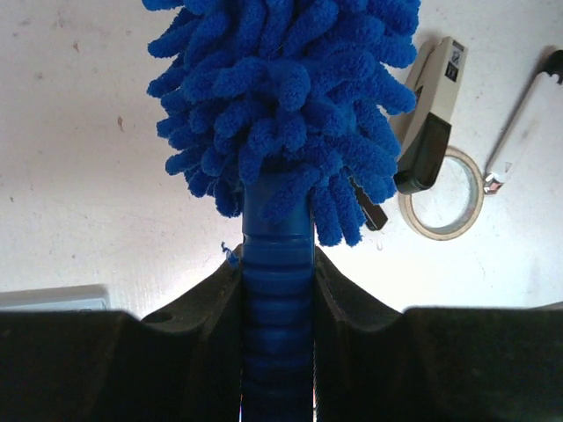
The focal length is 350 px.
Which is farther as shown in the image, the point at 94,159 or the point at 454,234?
the point at 454,234

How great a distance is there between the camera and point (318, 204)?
0.110 meters

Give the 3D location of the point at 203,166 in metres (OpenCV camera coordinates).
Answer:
(-0.025, -0.014, 0.109)

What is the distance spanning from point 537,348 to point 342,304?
55mm

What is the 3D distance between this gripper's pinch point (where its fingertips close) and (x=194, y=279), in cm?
16.7

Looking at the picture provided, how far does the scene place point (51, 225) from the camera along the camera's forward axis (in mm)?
264

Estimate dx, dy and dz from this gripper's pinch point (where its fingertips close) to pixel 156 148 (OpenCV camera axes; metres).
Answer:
(-0.100, -0.068, 0.129)

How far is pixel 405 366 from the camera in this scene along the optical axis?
40 millimetres

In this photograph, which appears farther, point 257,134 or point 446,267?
point 446,267

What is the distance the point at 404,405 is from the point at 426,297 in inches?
13.62

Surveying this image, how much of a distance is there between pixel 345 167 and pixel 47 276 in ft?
0.861

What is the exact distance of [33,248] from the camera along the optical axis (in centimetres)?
26.2

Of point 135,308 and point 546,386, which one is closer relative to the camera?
point 546,386

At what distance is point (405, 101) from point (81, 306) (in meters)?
0.271

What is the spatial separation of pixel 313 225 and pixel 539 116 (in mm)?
365

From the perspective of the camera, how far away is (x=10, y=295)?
259 mm

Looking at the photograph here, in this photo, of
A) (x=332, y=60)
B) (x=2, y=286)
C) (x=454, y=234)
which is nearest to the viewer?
(x=332, y=60)

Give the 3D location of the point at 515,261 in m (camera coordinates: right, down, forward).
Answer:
(0.260, 0.057, 0.380)

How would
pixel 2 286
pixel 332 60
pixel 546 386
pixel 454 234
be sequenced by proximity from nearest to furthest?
pixel 546 386
pixel 332 60
pixel 2 286
pixel 454 234

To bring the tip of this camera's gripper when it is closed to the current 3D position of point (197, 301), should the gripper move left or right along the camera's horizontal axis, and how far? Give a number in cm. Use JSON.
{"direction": "left", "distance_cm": 1.9}

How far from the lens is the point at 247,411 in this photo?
0.365 ft

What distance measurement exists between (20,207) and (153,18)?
0.584ft

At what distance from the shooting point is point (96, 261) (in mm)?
274

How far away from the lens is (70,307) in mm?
262

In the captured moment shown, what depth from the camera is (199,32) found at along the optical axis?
4.08 inches

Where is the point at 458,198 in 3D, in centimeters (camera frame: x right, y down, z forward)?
(18.3, -1.3, 35.5)

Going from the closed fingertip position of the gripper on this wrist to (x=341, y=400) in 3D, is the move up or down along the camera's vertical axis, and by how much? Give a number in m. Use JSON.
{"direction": "down", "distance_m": 0.019}
